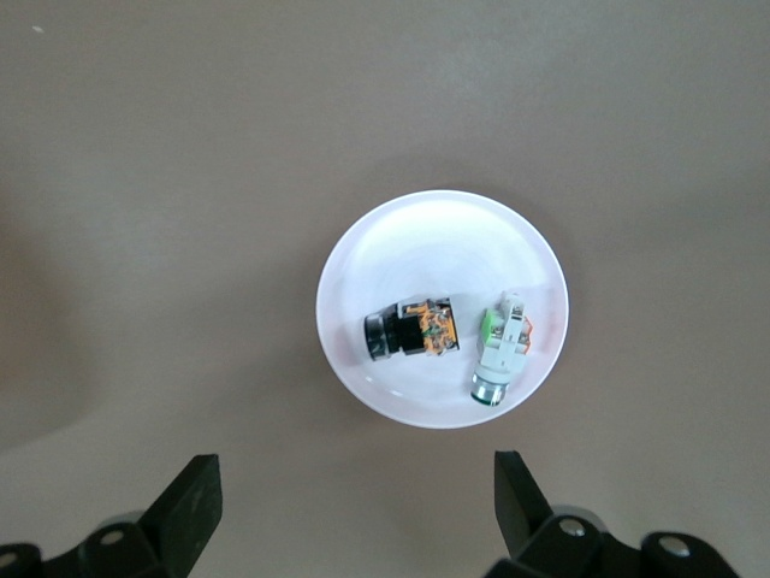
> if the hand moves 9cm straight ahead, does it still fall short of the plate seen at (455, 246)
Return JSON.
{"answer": true}
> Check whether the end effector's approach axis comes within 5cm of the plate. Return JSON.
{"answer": false}
